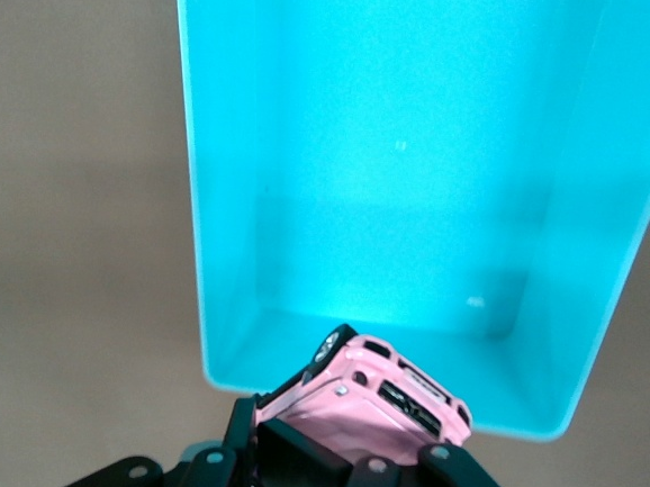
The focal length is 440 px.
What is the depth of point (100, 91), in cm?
34.6
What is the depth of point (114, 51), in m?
0.331
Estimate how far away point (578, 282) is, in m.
0.271
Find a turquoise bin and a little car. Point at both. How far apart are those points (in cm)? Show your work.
Turquoise bin: pixel (421, 169), depth ≈ 32.3 cm
Little car: pixel (361, 399), depth ≈ 13.4 cm
Gap in the image plane ≈ 13.6 cm
Depth gap = 32.3 - 13.4 = 18.9 cm
Distance = √(gap in the image plane² + depth gap²) = √(13.6² + 18.9²) = 23.3 cm
